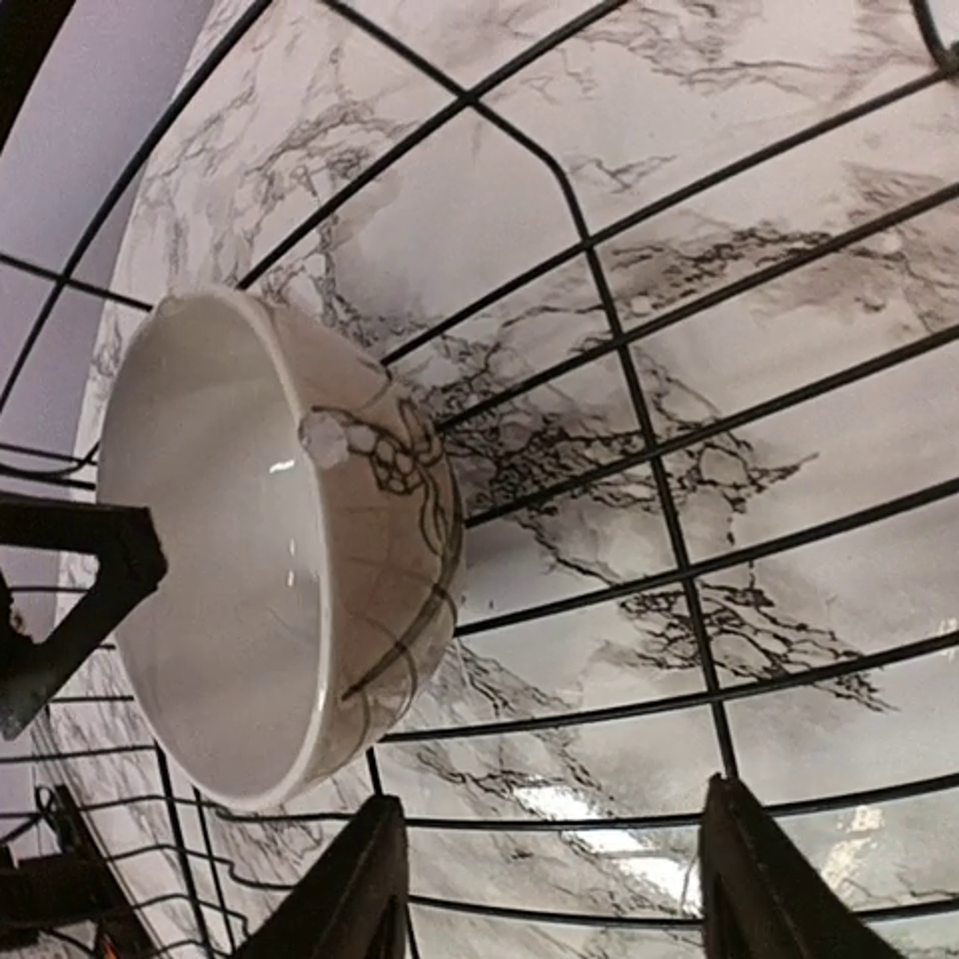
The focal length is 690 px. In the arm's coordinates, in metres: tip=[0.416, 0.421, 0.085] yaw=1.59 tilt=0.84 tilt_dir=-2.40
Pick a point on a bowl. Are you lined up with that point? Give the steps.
Bowl: at (338, 600)
Where the gripper would land if lowered vertically: (728, 725)
Offset right in the image ~ -0.030 m
Offset up in the image ~ 0.034 m
Image right, in the arm's axes = (cos(yaw), sin(yaw)) = (cos(1.59), sin(1.59)) = (-0.019, 1.000)
Image up, in the arm's axes = (-sin(yaw), cos(yaw)) = (-1.000, -0.019)
Move = offset right * image right + offset up * image up = -0.030 * (-0.019, 1.000) + 0.034 * (-1.000, -0.019) = (-0.033, -0.031) m
Goal = tip + move = (0.416, 0.421) + (-0.033, -0.031) = (0.383, 0.390) m
Distance to move = sqrt((-0.033)**2 + (-0.031)**2) = 0.045 m
Lined up (within 0.02 m)? 0.045 >= 0.02, so no
